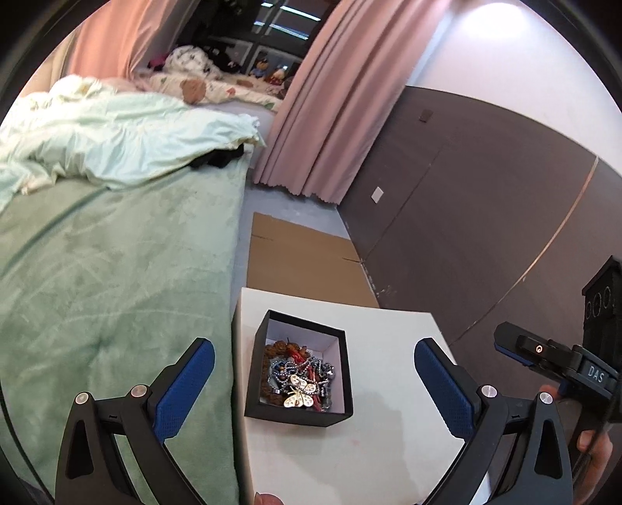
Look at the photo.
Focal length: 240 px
In this image, the depth of the dark wall at pixel <486, 194> is roughly twenty-nine inches.
Going straight from the green blanket at pixel <109, 295> to the dark wall at pixel <486, 194> covers forty-five inches.
The white table at pixel <389, 408> appears at a camera distance of twelve inches.
Along the camera's viewing axis, the green blanket at pixel <109, 295> is nine inches out.
The camera is separated from the gold butterfly pendant at pixel <300, 394> by nine inches.
From the lens, the small black box at pixel <255, 373> is about nine inches away.
The point at <461, 349> has a depth from the camera of twenty-nine inches.
